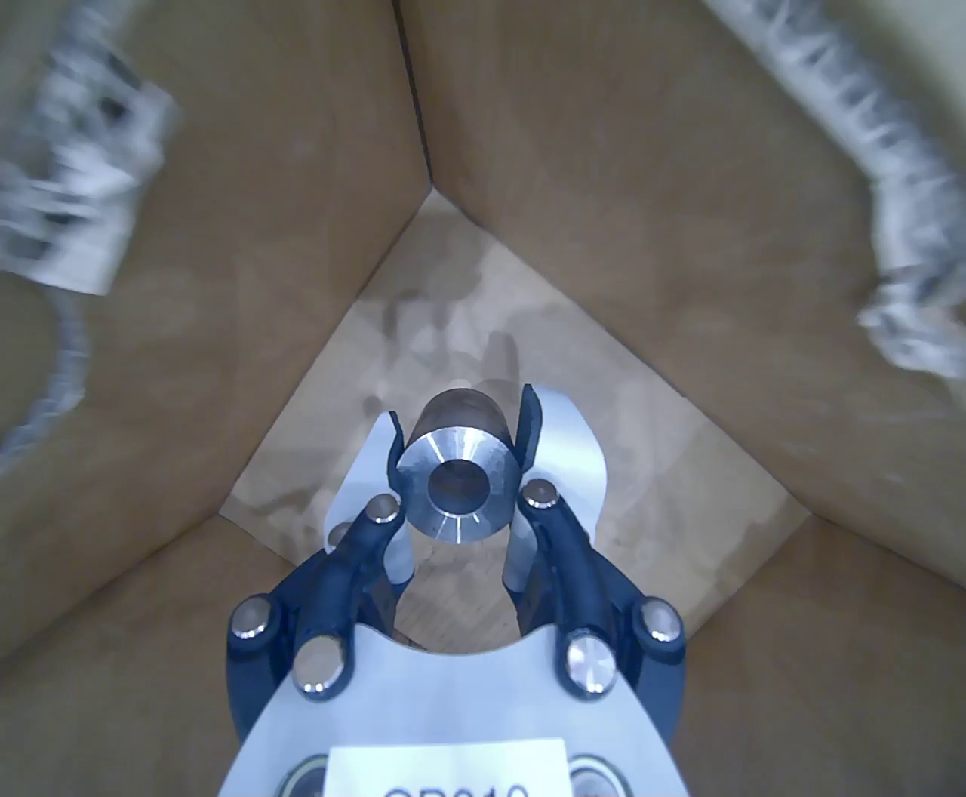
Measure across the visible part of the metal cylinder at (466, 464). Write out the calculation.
Actual span ≈ 3.4 cm
Edges: (401, 476), (515, 456)
Apparent span = √((515 − 401)² + (476 − 456)²) = 116 px
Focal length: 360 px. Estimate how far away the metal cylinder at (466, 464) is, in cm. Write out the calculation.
Depth = focal length × actual span ÷ apparent span = 360 × 3.4 ÷ 116 = 10.6 cm
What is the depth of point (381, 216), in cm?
15.3
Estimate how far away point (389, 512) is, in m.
0.089
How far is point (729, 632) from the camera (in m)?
0.210
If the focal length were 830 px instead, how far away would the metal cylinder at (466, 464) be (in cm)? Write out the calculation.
Depth = focal length × actual span ÷ apparent span = 830 × 3.4 ÷ 116 = 24.3 cm
